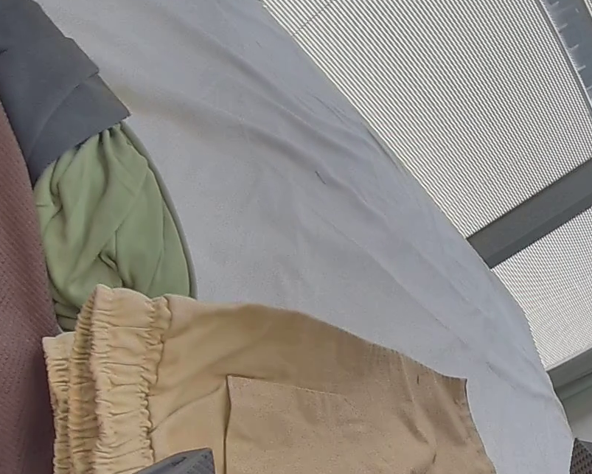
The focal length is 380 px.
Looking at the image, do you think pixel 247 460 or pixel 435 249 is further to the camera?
pixel 435 249

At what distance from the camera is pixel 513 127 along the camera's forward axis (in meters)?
1.163

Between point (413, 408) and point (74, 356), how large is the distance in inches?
11.88

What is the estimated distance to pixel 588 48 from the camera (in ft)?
3.150

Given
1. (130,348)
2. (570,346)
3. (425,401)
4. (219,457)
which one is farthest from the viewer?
(570,346)

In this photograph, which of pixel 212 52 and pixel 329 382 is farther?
pixel 212 52

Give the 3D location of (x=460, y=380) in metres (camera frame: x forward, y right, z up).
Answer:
(0.452, 0.213, -0.192)

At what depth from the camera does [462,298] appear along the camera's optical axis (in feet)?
2.590

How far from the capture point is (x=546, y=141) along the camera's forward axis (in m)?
1.178

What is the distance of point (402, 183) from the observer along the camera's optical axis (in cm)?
97.3

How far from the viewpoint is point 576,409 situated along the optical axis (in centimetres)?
154.3

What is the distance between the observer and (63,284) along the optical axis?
18.0 centimetres

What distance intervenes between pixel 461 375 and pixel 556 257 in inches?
46.13

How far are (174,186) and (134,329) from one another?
0.180 m

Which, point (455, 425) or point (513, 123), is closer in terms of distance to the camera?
point (455, 425)

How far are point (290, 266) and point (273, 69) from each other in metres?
0.448

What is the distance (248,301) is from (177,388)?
0.134m

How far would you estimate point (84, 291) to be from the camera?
0.610ft

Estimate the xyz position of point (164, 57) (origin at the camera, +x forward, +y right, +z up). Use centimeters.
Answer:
(39.1, -14.6, 18.9)

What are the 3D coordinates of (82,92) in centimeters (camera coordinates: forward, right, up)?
(21.9, -13.3, 8.7)

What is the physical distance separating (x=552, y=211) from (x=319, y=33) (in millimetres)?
1046

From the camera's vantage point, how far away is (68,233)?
18.6 centimetres

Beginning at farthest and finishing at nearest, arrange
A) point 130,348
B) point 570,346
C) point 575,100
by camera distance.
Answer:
point 570,346, point 575,100, point 130,348
